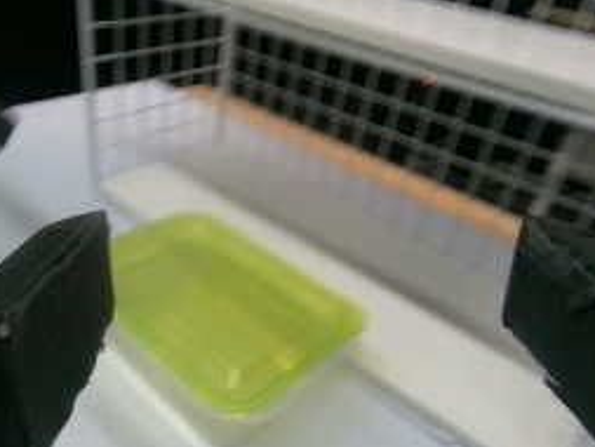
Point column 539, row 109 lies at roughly 8.8 inches from the camera.
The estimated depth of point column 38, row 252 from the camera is 2.9 inches.
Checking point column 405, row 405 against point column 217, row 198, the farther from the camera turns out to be point column 217, row 198.
